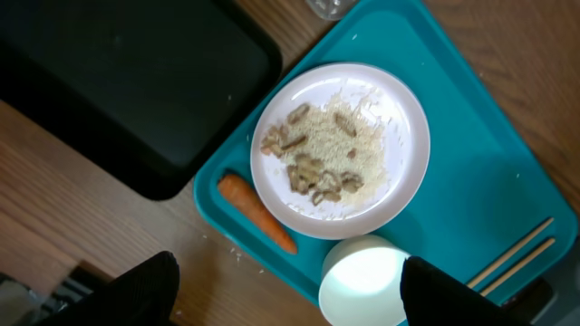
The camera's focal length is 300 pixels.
Q1. Which horizontal direction does the teal tray at x=488, y=195 take toward the white bowl at x=359, y=293 in this image, right or left?
A1. Left

Q2. Which direction, right or left, would a robot push the plate at x=353, y=84 to get it to the teal tray at x=488, y=195?
A2. Right

Q3. In the image, should the plate at x=353, y=84 move up or down to reach the teal tray at x=488, y=195?
A3. Down

